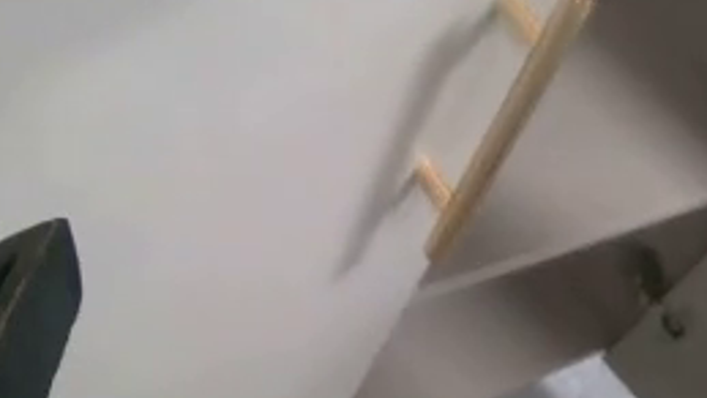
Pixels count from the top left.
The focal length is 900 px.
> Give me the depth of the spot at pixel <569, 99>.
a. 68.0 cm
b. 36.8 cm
a
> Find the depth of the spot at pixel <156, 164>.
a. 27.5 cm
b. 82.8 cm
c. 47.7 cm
a
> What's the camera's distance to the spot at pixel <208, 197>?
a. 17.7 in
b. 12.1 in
b
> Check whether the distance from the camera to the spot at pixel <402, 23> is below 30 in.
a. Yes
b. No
a
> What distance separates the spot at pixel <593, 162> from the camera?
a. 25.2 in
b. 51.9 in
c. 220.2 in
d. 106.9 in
a
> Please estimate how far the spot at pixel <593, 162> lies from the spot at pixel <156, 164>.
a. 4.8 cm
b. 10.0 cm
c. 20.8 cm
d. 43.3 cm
d
